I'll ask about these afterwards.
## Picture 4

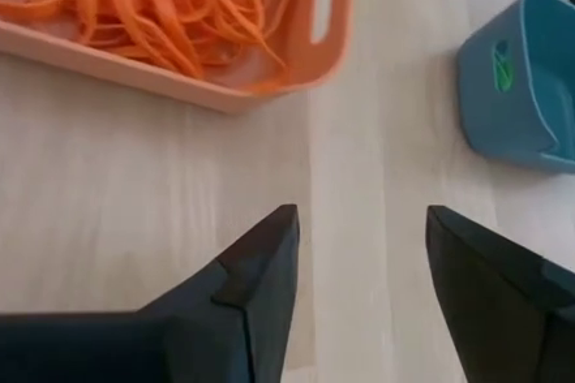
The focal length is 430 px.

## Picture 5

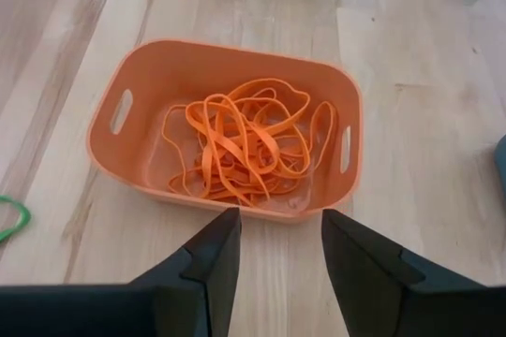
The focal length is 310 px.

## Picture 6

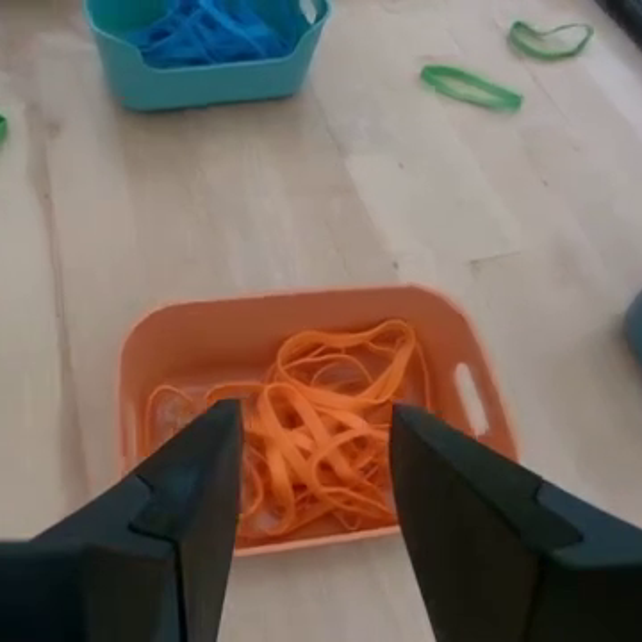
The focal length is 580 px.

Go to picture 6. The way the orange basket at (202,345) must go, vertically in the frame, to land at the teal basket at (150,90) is up.
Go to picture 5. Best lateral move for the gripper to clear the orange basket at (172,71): right.
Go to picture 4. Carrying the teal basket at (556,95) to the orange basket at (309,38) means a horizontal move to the left in the frame.
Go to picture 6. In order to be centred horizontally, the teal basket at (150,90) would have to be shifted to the right.
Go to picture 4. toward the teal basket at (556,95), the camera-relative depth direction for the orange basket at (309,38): farther
